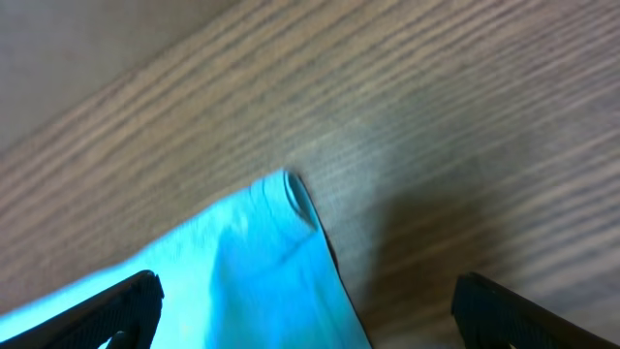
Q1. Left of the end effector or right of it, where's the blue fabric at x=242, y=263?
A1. Left

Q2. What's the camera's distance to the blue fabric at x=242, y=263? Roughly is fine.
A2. 13 cm

